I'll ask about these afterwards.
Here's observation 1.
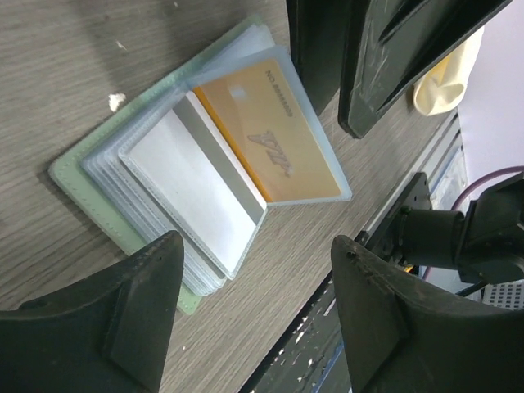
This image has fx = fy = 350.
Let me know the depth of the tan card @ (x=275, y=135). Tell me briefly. 182 mm, roughly.
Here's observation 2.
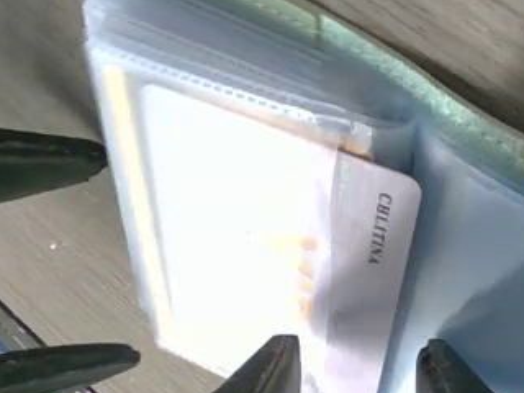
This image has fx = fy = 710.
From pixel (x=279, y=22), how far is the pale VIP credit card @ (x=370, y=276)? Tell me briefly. Estimated: 48 mm.
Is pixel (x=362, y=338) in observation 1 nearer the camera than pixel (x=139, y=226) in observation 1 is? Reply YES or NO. YES
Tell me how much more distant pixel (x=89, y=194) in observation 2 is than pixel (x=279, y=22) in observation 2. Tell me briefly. Around 111 mm deeper.
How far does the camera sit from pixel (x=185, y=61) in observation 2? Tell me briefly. Estimated at 128 mm.
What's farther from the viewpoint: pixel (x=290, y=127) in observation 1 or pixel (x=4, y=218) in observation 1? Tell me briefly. Looks like pixel (x=290, y=127) in observation 1.
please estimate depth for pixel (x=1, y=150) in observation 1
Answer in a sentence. The depth is 135 mm.
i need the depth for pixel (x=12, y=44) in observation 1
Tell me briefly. 137 mm from the camera.
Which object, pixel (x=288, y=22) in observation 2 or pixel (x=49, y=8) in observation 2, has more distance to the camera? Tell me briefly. Pixel (x=49, y=8) in observation 2.
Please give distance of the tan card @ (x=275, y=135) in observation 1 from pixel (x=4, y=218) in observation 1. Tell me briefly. Roughly 123 mm.
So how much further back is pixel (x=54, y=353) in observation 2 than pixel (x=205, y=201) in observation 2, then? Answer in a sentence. My estimate is 39 mm.
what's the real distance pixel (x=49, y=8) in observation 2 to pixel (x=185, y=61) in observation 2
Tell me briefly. About 80 mm apart.
